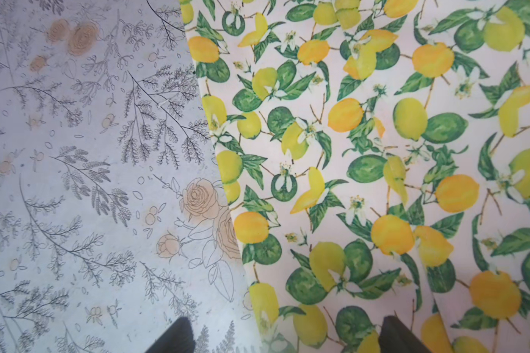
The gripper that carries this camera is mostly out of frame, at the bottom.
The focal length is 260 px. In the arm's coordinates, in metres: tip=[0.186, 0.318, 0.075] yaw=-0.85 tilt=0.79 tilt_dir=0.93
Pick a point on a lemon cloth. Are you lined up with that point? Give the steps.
Lemon cloth: pixel (428, 105)
Going straight down, the gripper lands at: (309, 312)
Gap right in the image: about 0.080 m
Gap up in the image: about 0.115 m
Image right, in the arm's axes = (cos(yaw), sin(yaw)) = (cos(-0.85), sin(-0.85)) = (0.660, -0.751)
Image up, in the arm's axes = (-sin(yaw), cos(yaw)) = (0.751, 0.660)
Move = gap right * image right + gap up * image up = 0.080 * (0.660, -0.751) + 0.115 * (0.751, 0.660) = (0.139, 0.016) m
Goal = tip + move = (0.186, 0.318) + (0.139, 0.016) = (0.325, 0.334) m
Length of the move = sqrt(0.139^2 + 0.016^2) = 0.140 m
Lined up (within 0.02 m)? 0.140 >= 0.02, so no
